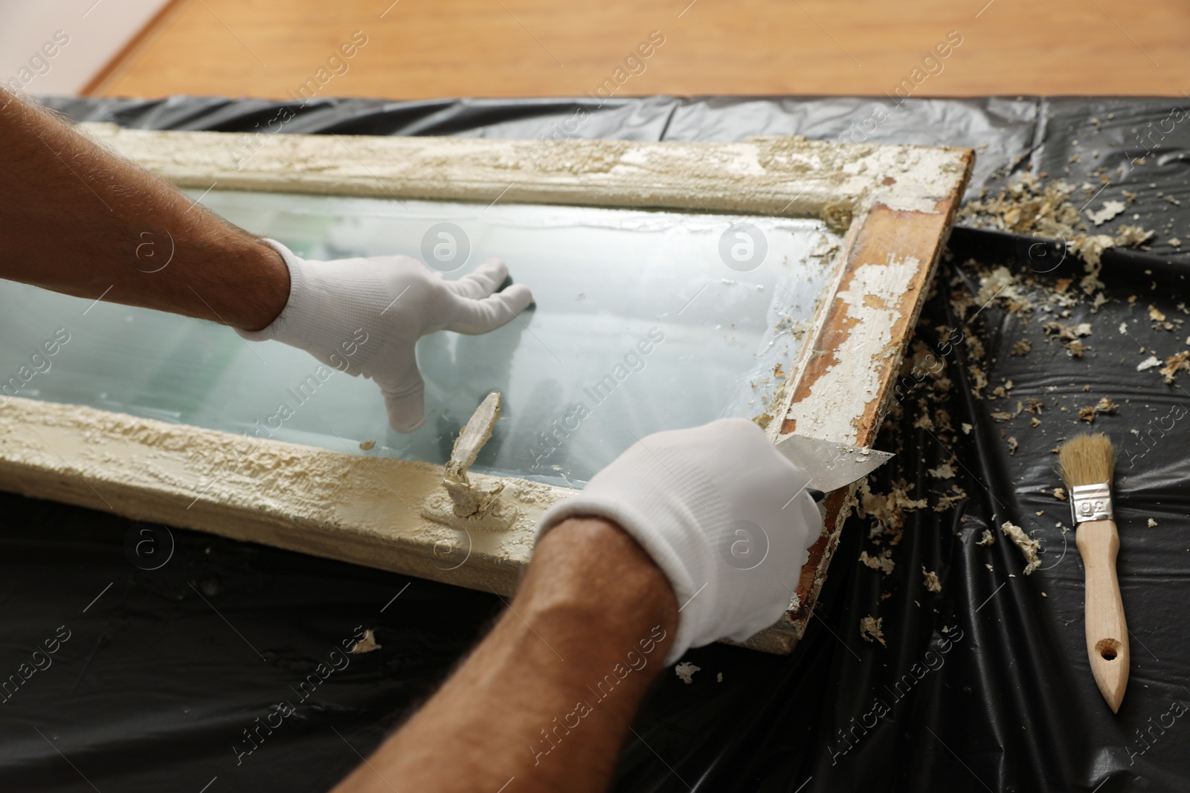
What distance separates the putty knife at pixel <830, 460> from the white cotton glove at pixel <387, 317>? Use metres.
Approx. 0.295 metres
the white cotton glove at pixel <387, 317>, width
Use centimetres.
Approx. 11.6 centimetres
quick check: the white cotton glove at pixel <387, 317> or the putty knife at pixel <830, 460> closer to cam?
The putty knife
